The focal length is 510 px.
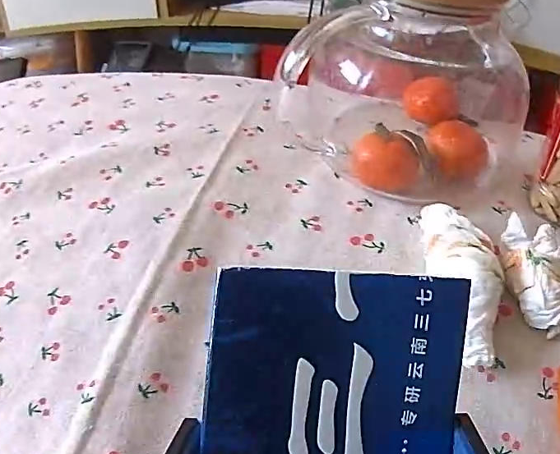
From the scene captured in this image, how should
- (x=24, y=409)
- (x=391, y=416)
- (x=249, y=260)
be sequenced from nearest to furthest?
(x=391, y=416), (x=24, y=409), (x=249, y=260)

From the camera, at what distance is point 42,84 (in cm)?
42.3

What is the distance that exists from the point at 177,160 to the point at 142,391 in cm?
16.0

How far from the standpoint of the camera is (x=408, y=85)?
261 millimetres

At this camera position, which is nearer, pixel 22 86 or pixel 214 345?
pixel 214 345

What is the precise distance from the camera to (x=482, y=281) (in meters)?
0.218

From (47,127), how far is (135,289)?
0.196 m

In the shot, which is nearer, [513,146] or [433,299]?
[433,299]

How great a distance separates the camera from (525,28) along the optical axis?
0.702 meters

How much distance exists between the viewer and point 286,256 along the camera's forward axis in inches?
10.63

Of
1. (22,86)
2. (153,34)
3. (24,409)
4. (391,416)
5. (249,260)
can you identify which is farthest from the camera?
(153,34)

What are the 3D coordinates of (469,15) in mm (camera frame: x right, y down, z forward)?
(95, -115, 237)

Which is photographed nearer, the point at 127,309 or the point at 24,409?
the point at 24,409

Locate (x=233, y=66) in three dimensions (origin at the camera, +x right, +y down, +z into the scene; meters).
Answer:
(-0.091, -0.305, 0.921)

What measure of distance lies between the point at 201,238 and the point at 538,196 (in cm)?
20.5

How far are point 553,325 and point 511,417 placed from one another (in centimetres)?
5.3

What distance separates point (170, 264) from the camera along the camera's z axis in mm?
262

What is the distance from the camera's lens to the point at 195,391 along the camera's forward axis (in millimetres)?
216

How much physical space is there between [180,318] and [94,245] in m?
0.075

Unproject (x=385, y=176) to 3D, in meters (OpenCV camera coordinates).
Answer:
(0.060, -0.030, 0.289)

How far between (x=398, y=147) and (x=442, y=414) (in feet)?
0.671

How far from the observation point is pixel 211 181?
1.009 feet

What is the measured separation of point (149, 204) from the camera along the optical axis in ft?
0.972
